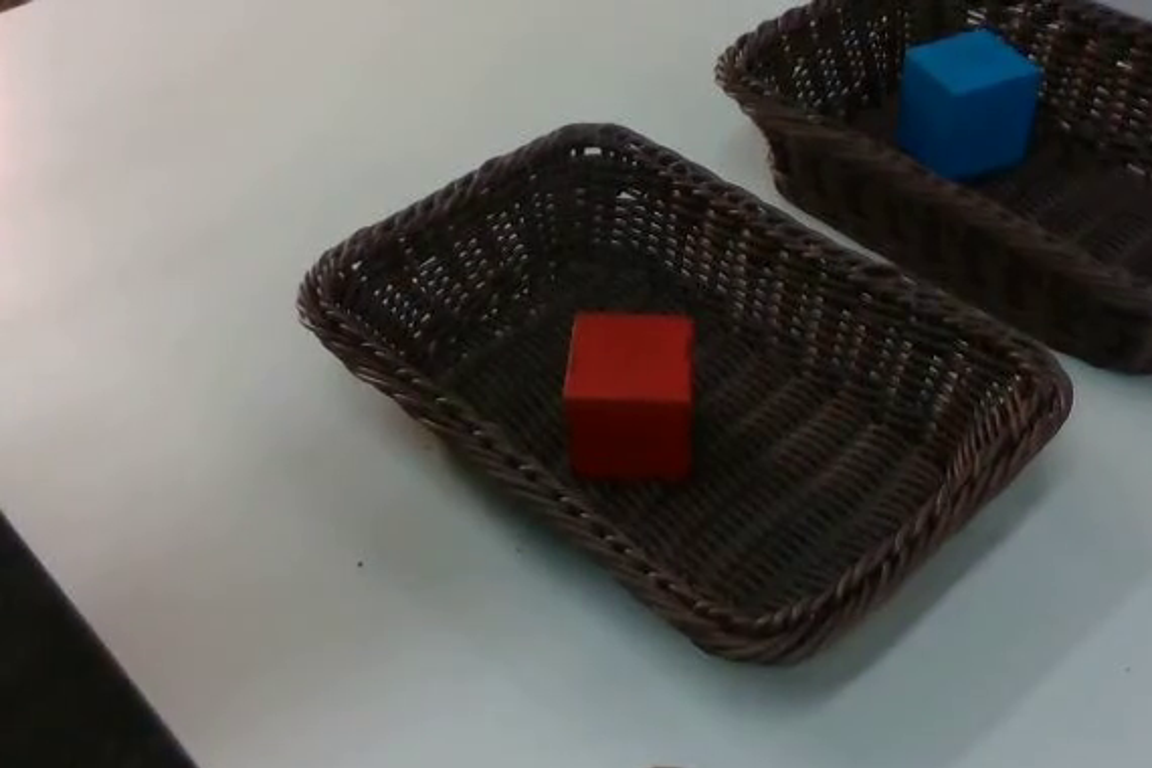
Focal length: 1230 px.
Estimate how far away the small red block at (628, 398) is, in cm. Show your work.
Real size ~ 6.7 cm
Opposite edges: (628, 314), (628, 477)
Size in pixels = 477 - 314 = 163 px
Depth = focal length * real size / size in pixels = 1230 * 6.7 / 163 = 50.6 cm
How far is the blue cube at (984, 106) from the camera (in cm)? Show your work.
Real size ~ 6.5 cm
Opposite edges: (902, 95), (1032, 114)
Size in pixels = sqrt((1032 - 902)**2 + (114 - 95)**2) = 131 px
Depth = focal length * real size / size in pixels = 1230 * 6.5 / 131 = 61.0 cm
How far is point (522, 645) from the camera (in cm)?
47.1
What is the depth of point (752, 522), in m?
0.499
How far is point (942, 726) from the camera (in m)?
0.444
